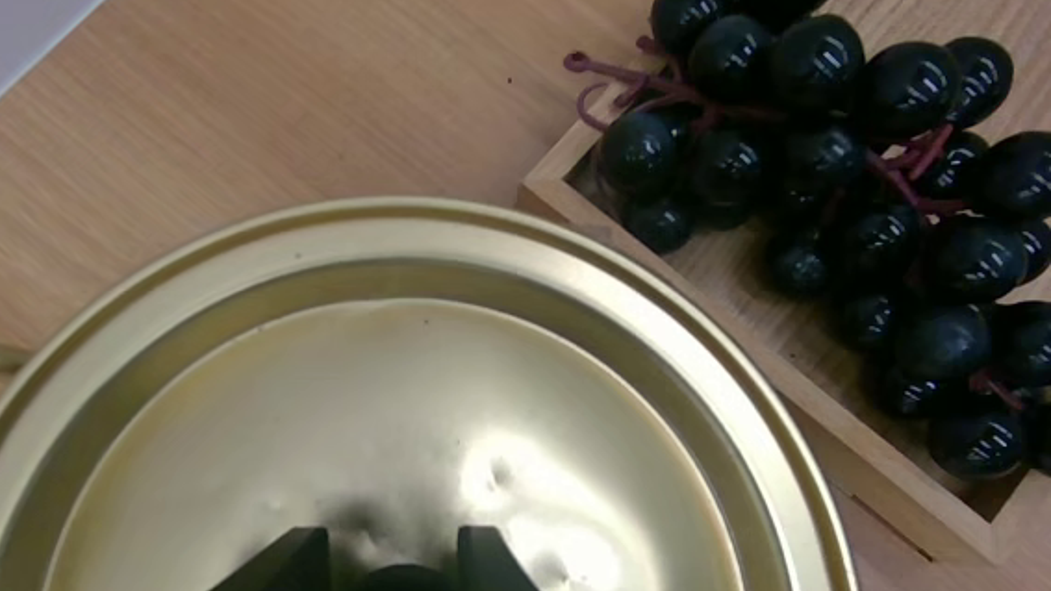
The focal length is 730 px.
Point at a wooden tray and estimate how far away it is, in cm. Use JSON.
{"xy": [872, 454], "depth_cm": 18.8}
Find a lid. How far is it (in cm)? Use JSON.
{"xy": [393, 375], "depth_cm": 14.5}
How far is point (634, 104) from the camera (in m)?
0.20
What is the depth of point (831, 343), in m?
0.21
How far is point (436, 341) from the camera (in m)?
0.14
